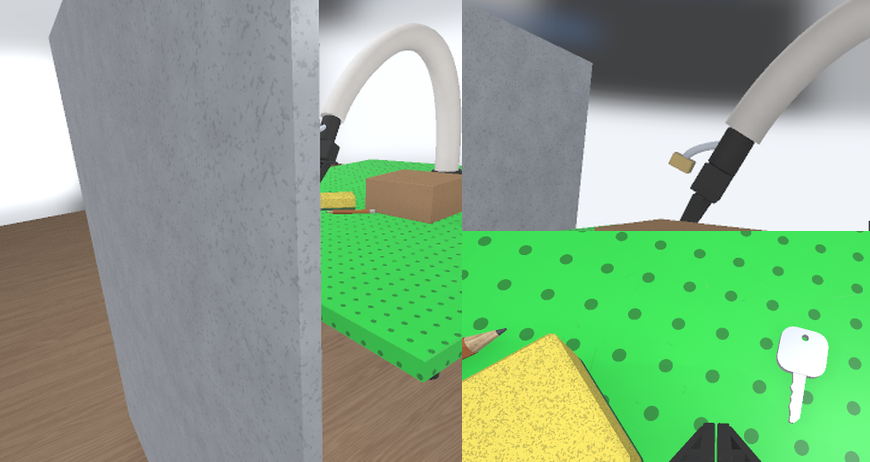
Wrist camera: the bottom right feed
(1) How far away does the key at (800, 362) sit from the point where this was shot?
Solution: about 15.2 centimeters
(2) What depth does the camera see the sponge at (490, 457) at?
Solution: about 12.1 centimeters
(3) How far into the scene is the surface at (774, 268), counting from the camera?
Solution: about 17.8 centimeters
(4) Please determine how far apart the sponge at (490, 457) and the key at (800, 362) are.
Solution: about 13.6 centimeters
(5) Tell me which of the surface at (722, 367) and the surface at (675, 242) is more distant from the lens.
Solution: the surface at (675, 242)
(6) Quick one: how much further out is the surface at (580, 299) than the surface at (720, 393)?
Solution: about 2.8 centimeters
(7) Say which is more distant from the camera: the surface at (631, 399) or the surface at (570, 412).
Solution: the surface at (631, 399)
